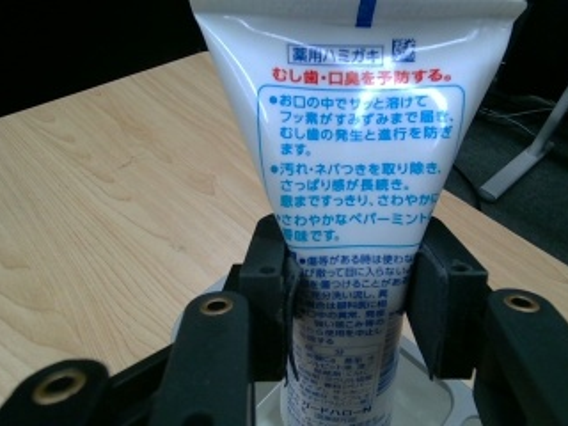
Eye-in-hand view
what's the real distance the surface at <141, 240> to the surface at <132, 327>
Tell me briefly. The Euclidean distance from the surface at <141, 240> to the surface at <132, 327> measures 82 millimeters.
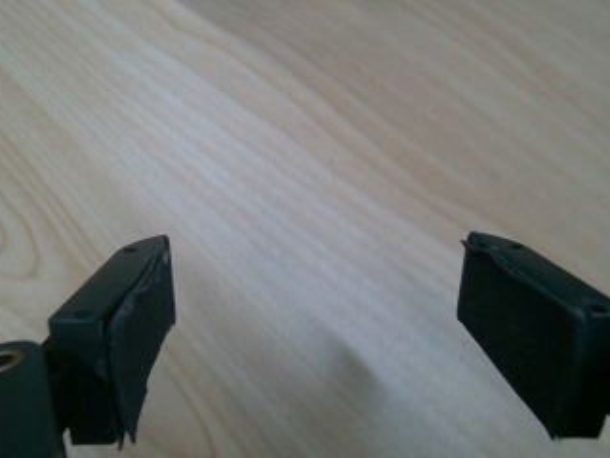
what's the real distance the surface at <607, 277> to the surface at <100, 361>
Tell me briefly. The Euclidean distance from the surface at <607, 277> to the surface at <100, 361> measures 178 millimeters.
